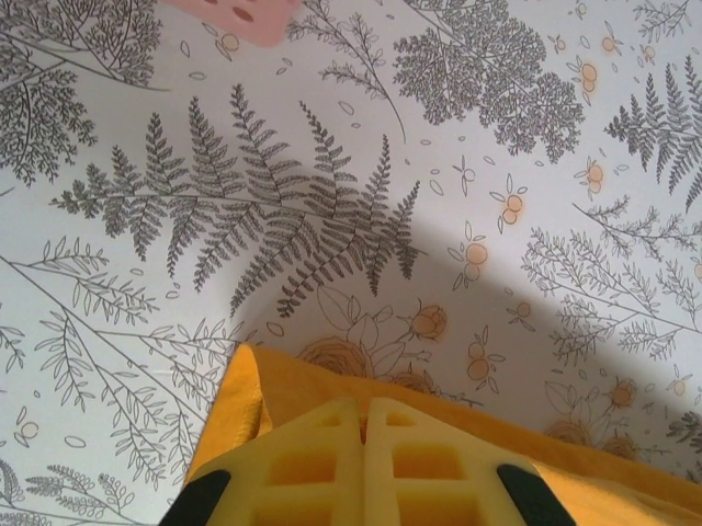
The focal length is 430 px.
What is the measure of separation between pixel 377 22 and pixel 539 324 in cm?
18.1

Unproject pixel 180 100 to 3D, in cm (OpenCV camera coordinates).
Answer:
(-7.5, -7.0, 18.2)

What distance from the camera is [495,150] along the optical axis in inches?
9.06

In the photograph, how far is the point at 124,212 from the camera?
17.5 centimetres

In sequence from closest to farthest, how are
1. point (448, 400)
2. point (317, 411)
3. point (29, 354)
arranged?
point (317, 411) < point (29, 354) < point (448, 400)

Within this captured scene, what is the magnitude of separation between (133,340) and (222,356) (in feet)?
0.120

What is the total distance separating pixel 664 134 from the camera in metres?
0.269

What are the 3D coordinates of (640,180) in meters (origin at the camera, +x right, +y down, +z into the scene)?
(0.177, -0.052, 0.262)

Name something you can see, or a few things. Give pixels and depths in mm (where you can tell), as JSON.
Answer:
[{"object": "golden-yellow t-shirt", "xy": [275, 388]}, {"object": "basket", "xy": [236, 16], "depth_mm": 189}]

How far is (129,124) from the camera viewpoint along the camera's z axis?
0.176 meters

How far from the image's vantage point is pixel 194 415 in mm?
183

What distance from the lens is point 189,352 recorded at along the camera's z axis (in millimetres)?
183

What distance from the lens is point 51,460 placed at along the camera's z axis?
0.167 m

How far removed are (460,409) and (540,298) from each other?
0.077m

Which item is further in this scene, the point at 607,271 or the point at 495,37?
the point at 607,271

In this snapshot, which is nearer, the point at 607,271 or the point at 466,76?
the point at 466,76

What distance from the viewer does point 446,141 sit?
0.221 meters

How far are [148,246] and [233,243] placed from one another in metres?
0.034
